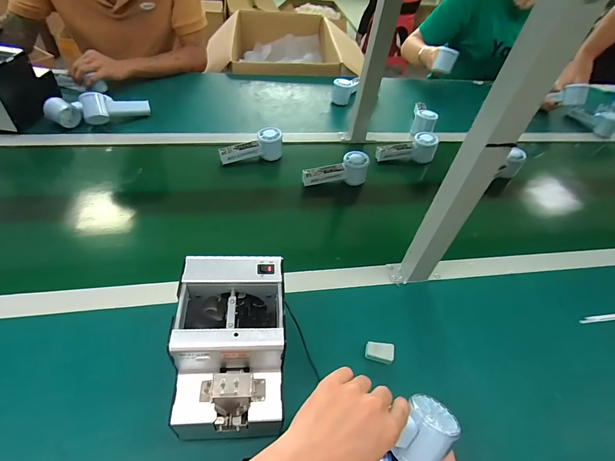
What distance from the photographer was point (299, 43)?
1.493 meters

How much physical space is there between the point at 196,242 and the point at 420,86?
0.938m

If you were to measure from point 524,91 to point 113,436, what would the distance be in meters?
0.613

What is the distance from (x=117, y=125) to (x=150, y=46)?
0.399 m

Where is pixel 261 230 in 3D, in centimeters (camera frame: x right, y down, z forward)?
(-15.2, -0.1, 114.2)

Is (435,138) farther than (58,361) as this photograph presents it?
Yes

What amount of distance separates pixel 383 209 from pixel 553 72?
723 mm

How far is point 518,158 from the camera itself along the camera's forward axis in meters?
0.853

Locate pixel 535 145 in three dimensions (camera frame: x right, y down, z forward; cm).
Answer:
(76.1, -28.4, 117.2)

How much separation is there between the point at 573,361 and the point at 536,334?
0.209ft

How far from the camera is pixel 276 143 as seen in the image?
80.4 cm

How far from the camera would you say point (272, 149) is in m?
0.805

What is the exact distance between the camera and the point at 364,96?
2.705ft

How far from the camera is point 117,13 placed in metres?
1.007

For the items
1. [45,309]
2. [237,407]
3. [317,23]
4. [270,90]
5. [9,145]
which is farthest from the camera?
[317,23]

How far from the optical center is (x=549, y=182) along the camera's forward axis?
5.206 feet

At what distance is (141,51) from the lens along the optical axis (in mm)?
1082

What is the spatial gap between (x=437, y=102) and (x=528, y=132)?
1.029 feet

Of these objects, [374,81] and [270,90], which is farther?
[270,90]

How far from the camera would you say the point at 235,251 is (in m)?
1.199

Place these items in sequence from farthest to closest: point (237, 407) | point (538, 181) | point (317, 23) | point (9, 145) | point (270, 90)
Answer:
1. point (538, 181)
2. point (317, 23)
3. point (270, 90)
4. point (9, 145)
5. point (237, 407)

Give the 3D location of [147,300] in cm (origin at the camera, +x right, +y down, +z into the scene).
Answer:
(-25.0, 10.9, 53.2)

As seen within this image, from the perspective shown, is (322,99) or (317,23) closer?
(322,99)
